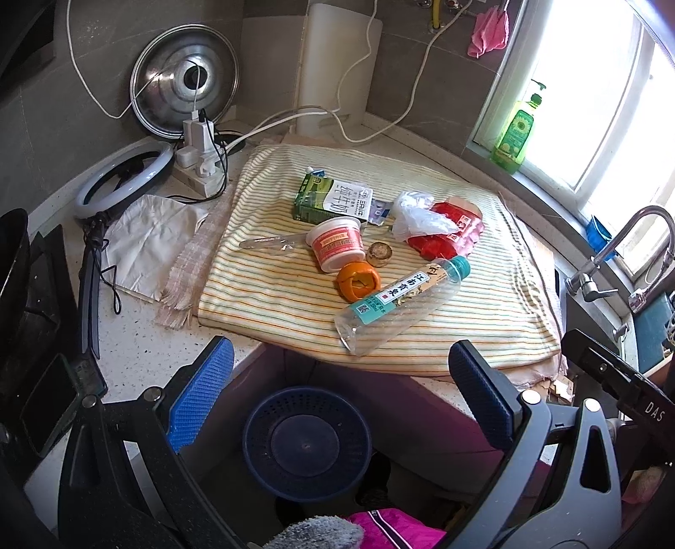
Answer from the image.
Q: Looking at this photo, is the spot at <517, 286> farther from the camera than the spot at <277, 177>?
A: no
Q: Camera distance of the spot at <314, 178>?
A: 0.374 m
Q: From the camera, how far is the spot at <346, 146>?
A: 0.560 m
